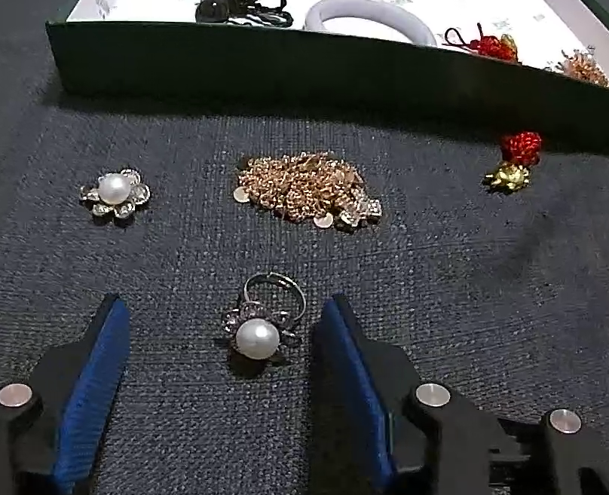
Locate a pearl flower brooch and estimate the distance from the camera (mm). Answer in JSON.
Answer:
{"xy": [115, 195], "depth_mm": 138}

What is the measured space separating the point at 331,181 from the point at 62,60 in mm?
115

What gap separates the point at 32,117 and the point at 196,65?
71mm

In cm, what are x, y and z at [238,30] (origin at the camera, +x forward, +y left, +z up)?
(15.0, 2.2, 7.6)

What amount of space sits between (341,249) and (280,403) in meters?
0.054

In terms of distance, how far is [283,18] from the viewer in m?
0.220

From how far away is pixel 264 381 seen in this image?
12.0 centimetres

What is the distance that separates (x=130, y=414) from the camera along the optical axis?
10.8cm

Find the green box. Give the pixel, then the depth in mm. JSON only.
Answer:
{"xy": [362, 67], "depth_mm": 166}

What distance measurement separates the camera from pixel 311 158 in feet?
0.539

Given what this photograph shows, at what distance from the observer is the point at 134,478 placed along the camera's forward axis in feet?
0.326

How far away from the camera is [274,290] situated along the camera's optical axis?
13.6 centimetres

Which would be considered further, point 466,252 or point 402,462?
point 466,252

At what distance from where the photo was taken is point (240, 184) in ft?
0.509

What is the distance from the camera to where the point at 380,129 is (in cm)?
18.2

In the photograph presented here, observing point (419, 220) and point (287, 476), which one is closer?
point (287, 476)

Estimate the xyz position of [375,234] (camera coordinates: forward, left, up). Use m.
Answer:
(0.153, -0.024, 0.004)

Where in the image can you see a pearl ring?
[257,334]

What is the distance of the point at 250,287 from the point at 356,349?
0.047m

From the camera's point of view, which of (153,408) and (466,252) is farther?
(466,252)
